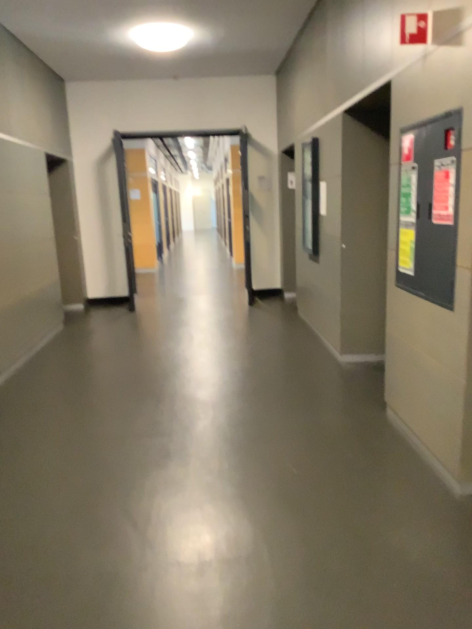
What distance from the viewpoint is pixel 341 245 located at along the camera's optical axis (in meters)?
4.35

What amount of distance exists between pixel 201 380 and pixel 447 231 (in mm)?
2446

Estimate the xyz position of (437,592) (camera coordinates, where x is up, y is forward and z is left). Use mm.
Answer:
(-1024, 1889, -734)

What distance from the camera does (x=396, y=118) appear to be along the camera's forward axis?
299 cm

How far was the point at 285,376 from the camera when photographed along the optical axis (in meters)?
4.28

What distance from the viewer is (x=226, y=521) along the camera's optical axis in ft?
7.77

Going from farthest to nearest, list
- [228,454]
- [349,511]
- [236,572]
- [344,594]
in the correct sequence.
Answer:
[228,454] → [349,511] → [236,572] → [344,594]

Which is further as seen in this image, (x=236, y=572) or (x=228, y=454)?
(x=228, y=454)

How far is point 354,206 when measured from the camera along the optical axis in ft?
14.0

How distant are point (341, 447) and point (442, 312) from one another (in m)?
1.02

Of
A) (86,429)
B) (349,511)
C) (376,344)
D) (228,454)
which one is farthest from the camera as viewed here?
(376,344)

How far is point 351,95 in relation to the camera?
3627mm

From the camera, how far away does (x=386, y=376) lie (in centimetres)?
343

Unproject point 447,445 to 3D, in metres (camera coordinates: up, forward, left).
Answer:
(-0.65, 2.54, -1.04)

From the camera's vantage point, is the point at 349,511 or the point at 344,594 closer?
the point at 344,594

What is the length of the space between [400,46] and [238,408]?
8.03 feet

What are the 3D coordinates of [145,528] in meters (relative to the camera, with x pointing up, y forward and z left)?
(-0.98, 2.34, 0.42)

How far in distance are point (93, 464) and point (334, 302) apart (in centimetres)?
250

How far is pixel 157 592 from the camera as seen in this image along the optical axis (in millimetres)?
1958

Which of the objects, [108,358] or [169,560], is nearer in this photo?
[169,560]

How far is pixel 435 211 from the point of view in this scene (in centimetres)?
252

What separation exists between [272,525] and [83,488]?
103 centimetres

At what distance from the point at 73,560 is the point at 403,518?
1.44m
